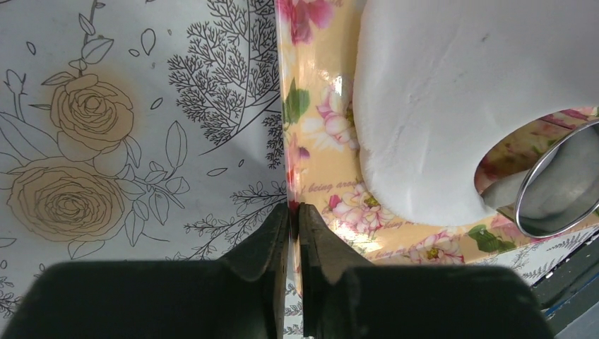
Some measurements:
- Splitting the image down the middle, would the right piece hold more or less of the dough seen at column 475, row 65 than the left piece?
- more
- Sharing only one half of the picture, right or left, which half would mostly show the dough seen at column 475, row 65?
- right
